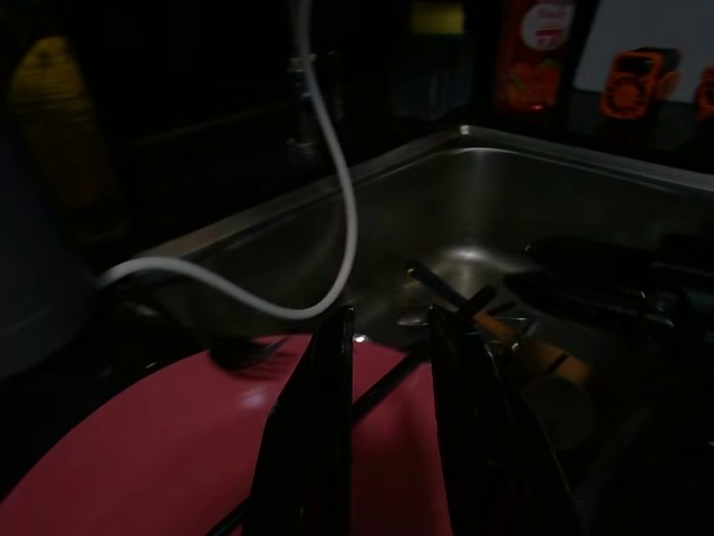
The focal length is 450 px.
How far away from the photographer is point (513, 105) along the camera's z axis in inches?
26.09

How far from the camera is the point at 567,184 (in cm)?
59.0

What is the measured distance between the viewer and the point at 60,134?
36.8 centimetres

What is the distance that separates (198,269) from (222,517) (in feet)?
0.784

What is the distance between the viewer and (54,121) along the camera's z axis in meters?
0.362

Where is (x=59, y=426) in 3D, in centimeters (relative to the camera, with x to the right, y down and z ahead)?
(-16.0, 8.5, 24.0)

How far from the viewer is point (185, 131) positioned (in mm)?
494

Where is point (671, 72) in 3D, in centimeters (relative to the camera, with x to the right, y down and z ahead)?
(41.6, -25.9, 57.9)

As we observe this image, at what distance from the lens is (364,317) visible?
632mm

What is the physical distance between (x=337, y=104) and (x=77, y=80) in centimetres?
25.1

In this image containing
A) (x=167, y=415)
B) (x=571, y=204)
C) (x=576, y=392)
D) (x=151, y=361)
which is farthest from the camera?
(x=571, y=204)

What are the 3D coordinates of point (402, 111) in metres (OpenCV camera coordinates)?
(0.071, -0.239, 0.673)

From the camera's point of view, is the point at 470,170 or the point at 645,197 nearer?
the point at 645,197

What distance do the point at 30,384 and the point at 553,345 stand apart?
1.754 feet

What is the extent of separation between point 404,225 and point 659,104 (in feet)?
1.303

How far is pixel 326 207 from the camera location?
1.747 ft

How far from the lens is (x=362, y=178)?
1.834 ft

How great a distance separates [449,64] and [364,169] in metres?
0.224

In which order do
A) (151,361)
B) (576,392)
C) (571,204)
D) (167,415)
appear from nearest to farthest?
(167,415) < (151,361) < (576,392) < (571,204)

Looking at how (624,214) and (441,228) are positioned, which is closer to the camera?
(624,214)

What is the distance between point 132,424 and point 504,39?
669 mm

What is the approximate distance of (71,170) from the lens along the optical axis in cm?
38.4
